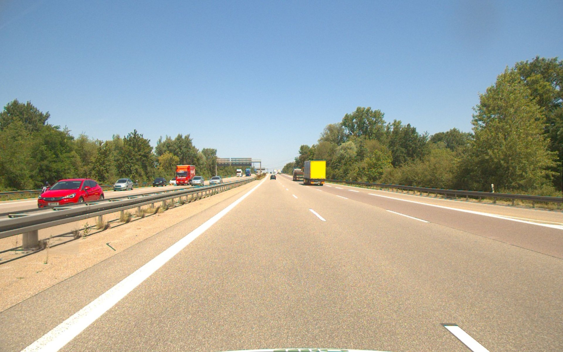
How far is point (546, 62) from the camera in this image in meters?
79.0

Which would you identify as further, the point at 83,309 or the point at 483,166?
the point at 483,166

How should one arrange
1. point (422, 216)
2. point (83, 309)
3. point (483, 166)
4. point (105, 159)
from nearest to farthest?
1. point (83, 309)
2. point (422, 216)
3. point (483, 166)
4. point (105, 159)

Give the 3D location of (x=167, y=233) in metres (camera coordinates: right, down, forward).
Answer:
(-3.19, 1.53, 12.70)

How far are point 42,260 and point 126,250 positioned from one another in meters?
1.59

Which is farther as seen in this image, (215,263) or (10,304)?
(215,263)

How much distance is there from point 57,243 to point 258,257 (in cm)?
503

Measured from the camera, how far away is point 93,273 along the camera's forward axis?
24.3 ft

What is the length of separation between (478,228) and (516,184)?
91.7 feet

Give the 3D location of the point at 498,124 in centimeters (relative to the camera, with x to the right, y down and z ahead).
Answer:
(1693, -370, 3765)

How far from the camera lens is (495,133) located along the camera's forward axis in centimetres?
3802

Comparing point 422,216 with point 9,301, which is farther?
point 422,216

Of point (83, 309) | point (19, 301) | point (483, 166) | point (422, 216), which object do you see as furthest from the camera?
point (483, 166)

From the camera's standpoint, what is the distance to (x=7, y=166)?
2038 inches

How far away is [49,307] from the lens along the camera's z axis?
5.49 meters

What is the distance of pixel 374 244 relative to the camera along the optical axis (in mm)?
10993

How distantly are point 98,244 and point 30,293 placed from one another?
4406 mm

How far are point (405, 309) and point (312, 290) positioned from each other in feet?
4.53

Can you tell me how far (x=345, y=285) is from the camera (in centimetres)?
670

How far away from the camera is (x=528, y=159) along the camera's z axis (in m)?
37.2

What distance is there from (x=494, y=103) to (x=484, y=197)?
7742 millimetres

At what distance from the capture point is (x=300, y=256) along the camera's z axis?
908 centimetres

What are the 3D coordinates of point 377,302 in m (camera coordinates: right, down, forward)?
(1.13, 1.52, 5.82)
